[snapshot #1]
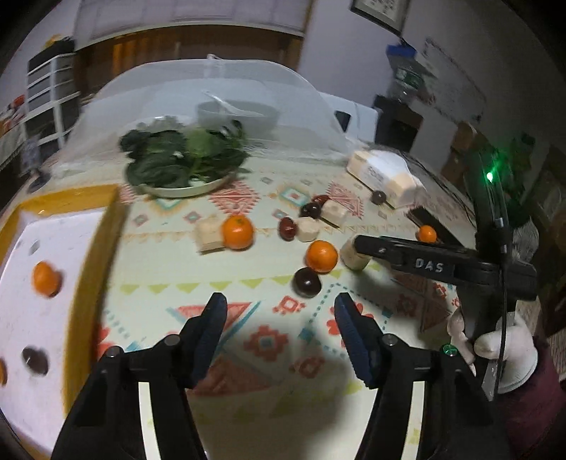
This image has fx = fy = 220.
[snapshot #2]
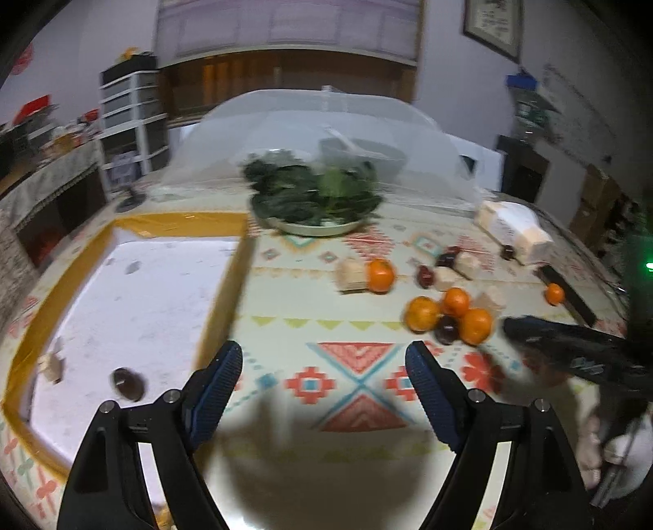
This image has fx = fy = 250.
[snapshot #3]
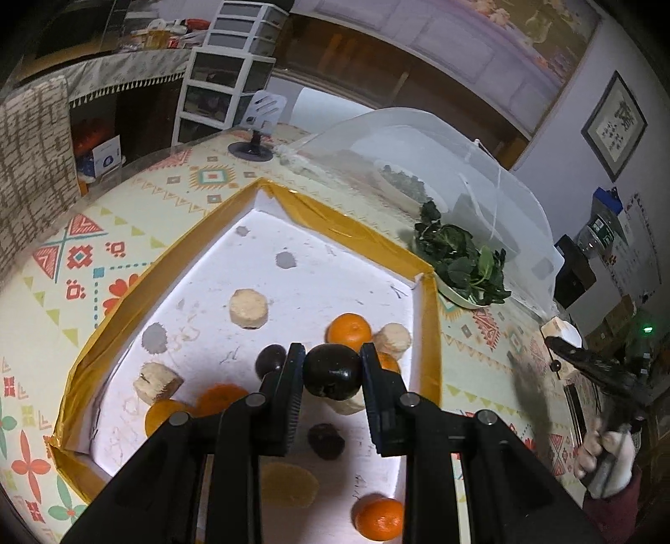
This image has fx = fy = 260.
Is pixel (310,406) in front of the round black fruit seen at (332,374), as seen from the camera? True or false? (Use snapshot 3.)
False

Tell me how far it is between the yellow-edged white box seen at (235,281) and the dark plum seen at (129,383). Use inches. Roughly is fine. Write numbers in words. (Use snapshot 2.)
Five inches

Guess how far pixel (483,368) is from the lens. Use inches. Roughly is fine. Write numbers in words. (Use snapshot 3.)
Eleven inches

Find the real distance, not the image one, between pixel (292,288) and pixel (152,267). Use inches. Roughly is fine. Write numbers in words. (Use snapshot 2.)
Seven inches

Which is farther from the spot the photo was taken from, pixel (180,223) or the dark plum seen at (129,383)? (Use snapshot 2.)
Pixel (180,223)

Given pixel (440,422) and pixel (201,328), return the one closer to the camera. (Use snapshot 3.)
Pixel (440,422)

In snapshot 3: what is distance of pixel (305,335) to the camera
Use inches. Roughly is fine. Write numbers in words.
Eight inches

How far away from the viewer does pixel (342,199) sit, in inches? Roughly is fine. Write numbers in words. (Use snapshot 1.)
Fourteen inches

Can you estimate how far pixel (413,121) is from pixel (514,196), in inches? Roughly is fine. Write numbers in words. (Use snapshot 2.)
Fifty-one inches

